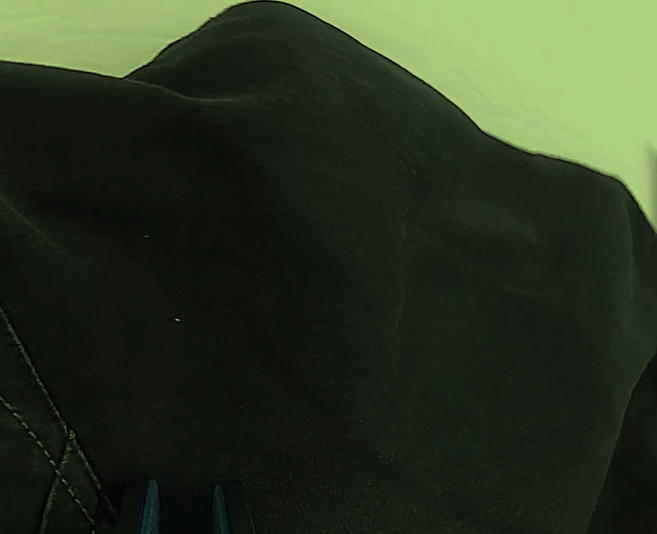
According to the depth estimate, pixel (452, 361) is one hundred eighty-eight millimetres from the camera.
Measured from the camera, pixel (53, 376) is one hundred twenty-nine millimetres away.
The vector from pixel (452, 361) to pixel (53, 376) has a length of one hundred thirty-three millimetres.
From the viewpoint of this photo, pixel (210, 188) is one hundred fifty-three millimetres away.
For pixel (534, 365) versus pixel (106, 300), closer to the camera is pixel (106, 300).
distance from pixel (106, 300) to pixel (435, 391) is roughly one hundred eleven millimetres
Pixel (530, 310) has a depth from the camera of two hundred nineteen millimetres.
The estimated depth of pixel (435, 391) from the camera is one hundred eighty millimetres.
